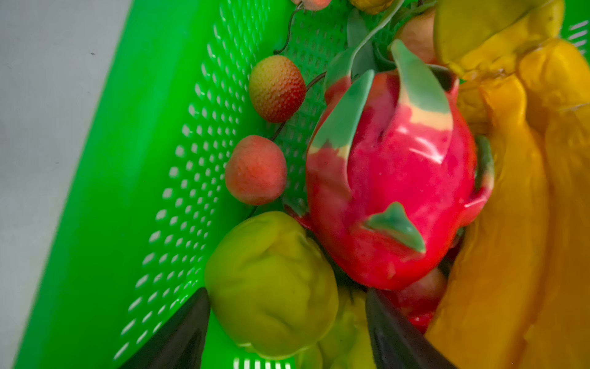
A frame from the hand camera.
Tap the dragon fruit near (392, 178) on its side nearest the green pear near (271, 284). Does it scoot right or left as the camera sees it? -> right
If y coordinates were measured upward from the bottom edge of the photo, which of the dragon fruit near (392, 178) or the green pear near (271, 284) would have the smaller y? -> the green pear
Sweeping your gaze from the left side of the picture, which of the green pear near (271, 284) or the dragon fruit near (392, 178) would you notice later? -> the dragon fruit
